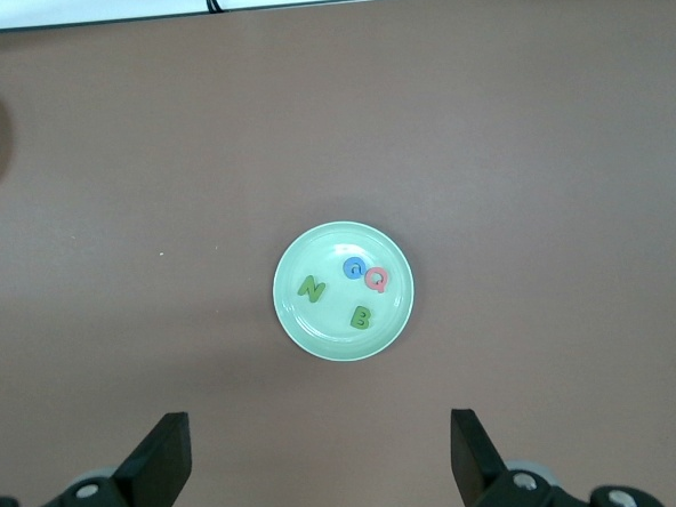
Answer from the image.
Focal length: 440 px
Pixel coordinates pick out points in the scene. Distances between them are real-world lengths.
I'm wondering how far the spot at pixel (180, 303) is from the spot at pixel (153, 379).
It comes to 12.3 centimetres.
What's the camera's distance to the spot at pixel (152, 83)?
Approximately 64.9 centimetres.
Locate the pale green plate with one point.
(393, 319)
